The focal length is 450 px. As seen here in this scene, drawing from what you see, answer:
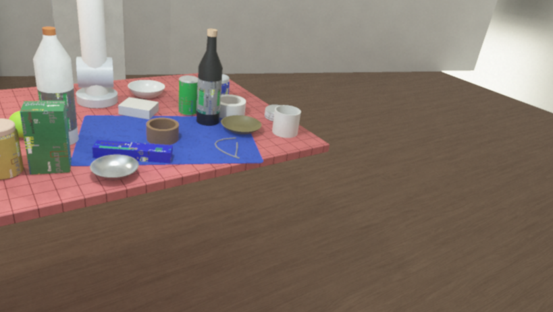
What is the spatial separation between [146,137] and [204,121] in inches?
8.18

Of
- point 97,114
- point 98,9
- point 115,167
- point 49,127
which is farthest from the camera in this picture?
point 97,114

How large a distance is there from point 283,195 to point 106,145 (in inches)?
62.18

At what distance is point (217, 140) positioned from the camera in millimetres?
1359

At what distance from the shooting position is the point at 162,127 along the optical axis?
1.360 metres

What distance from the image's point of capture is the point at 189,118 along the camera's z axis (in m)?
1.485

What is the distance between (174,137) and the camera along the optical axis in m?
1.307

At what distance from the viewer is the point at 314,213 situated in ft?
8.318

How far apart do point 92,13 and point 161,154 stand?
0.511 meters

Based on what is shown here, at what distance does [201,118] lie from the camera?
1.445 metres

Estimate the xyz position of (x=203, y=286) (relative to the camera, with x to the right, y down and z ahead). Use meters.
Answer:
(-0.316, 0.565, 1.942)

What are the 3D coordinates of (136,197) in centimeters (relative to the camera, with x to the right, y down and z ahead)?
(-77.4, 23.1, 246.4)

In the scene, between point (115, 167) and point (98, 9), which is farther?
point (98, 9)

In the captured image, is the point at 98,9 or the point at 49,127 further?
the point at 98,9

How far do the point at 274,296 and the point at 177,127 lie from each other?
0.978 m

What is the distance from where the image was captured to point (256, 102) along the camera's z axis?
1.699 metres

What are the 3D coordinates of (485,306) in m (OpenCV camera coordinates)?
(0.946, 0.684, 2.035)

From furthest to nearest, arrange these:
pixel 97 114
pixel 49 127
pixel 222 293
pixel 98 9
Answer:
pixel 222 293, pixel 97 114, pixel 98 9, pixel 49 127

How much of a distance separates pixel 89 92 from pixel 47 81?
0.342m

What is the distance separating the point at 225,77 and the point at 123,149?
0.551 meters

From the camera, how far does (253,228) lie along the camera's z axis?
2.343 m

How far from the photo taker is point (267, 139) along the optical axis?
4.665ft

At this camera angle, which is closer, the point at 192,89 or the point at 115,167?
the point at 115,167
